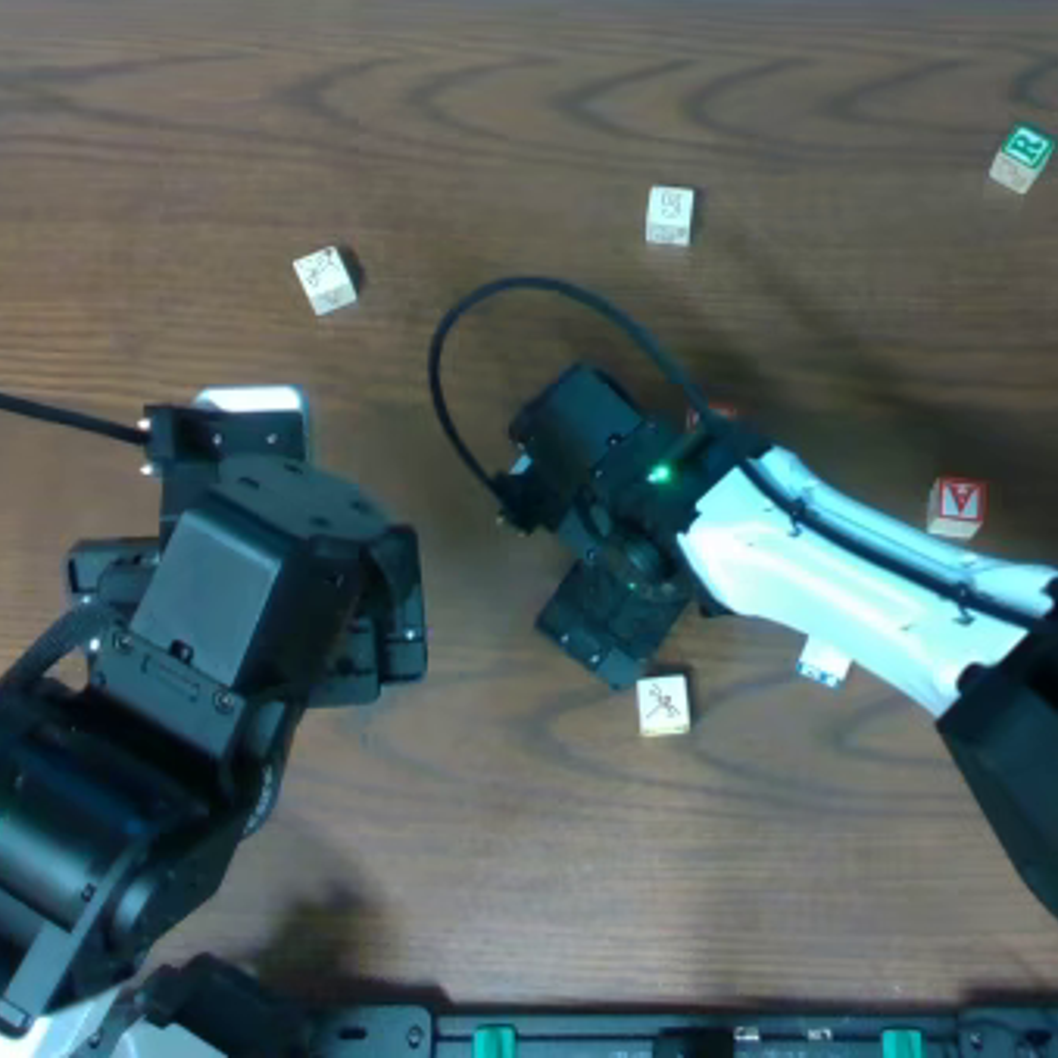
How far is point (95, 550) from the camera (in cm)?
56.2
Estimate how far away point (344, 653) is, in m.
0.57
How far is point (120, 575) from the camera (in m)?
0.55
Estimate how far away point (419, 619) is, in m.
0.59
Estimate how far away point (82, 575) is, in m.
0.56
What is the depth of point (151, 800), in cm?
39.7
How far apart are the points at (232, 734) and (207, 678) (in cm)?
1.9
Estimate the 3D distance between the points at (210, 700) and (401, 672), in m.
0.17
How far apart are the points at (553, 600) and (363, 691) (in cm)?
25.7
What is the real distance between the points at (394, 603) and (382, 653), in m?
0.02
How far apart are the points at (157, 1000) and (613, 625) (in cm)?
29.9
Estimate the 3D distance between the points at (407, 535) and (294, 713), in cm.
10.3
